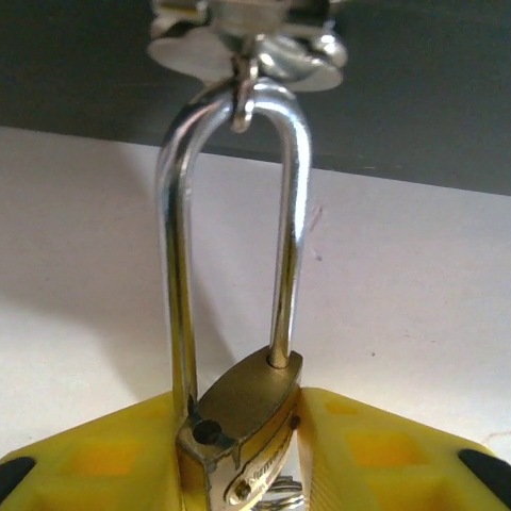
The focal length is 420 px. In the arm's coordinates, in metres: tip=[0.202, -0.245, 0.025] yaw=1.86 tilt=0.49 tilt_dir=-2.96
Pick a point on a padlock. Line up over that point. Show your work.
Padlock: at (243, 410)
Where the gripper would land: (245, 410)
Gap right in the picture ≈ -0.001 m
Gap up in the picture ≈ 0.004 m
Picture right, in the arm's axes = (cos(yaw), sin(yaw)) = (cos(1.86), sin(1.86)) = (-0.285, 0.958)
Picture up, in the arm's axes = (-sin(yaw), cos(yaw)) = (-0.958, -0.285)
Move = gap right · picture right + gap up · picture up = -0.001 · (-0.285, 0.958) + 0.004 · (-0.958, -0.285) = (-0.004, -0.002) m
Goal = tip + move = (0.202, -0.245) + (-0.004, -0.002) = (0.198, -0.247) m
Distance to move = √((-0.004)² + (-0.002)²) = 0.004 m
Lined up before the move (within 0.02 m)? 0.004 < 0.02, so yes
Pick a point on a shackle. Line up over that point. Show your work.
Shackle: at (176, 245)
Where the gripper would land: (245, 410)
Gap right in the picture ≈ -0.011 m
Gap up in the picture ≈ 0.036 m
Picture right, in the arm's axes = (cos(yaw), sin(yaw)) = (cos(1.86), sin(1.86)) = (-0.285, 0.958)
Picture up, in the arm's axes = (-sin(yaw), cos(yaw)) = (-0.958, -0.285)
Move = gap right · picture right + gap up · picture up = -0.011 · (-0.285, 0.958) + 0.036 · (-0.958, -0.285) = (-0.031, -0.021) m
Goal = tip + move = (0.202, -0.245) + (-0.031, -0.021) = (0.171, -0.266) m
Distance to move = √((-0.031)² + (-0.021)²) = 0.037 m
Lined up before the move (within 0.02 m)? 0.037 ≥ 0.02, so no
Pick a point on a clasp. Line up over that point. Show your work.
Clasp: at (243, 43)
Where the gripper would land: (245, 410)
Gap right in the picture ≈ -0.002 m
Gap up in the picture ≈ 0.057 m
Picture right, in the arm's axes = (cos(yaw), sin(yaw)) = (cos(1.86), sin(1.86)) = (-0.285, 0.958)
Picture up, in the arm's axes = (-sin(yaw), cos(yaw)) = (-0.958, -0.285)
Move = gap right · picture right + gap up · picture up = -0.002 · (-0.285, 0.958) + 0.057 · (-0.958, -0.285) = (-0.054, -0.018) m
Goal = tip + move = (0.202, -0.245) + (-0.054, -0.018) = (0.148, -0.263) m
Distance to move = √((-0.054)² + (-0.018)²) = 0.057 m
Lined up before the move (within 0.02 m)? 0.057 ≥ 0.02, so no
